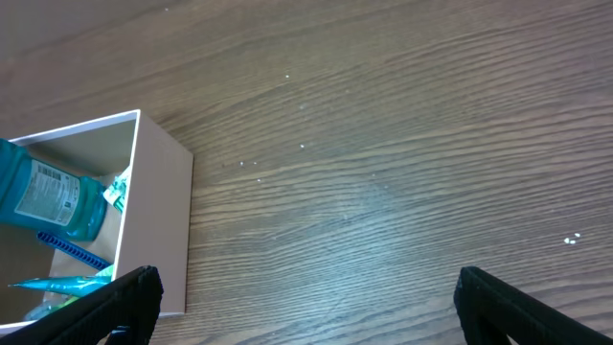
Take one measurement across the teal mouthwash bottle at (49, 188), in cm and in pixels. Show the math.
Actual size ≈ 6.8 cm
Edges: (39, 229), (55, 166)
Size in pixels = √((55 − 39)² + (229 − 166)²) = 65 px
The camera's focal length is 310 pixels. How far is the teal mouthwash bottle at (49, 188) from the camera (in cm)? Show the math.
Distance = focal length × actual size / size in pixels = 310 × 6.8 / 65 = 32.4 cm
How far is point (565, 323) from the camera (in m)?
0.059
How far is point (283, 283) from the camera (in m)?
0.306
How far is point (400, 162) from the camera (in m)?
0.329
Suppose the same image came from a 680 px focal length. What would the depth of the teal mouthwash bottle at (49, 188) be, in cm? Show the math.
Distance = focal length × actual size / size in pixels = 680 × 6.8 / 65 = 71.1 cm
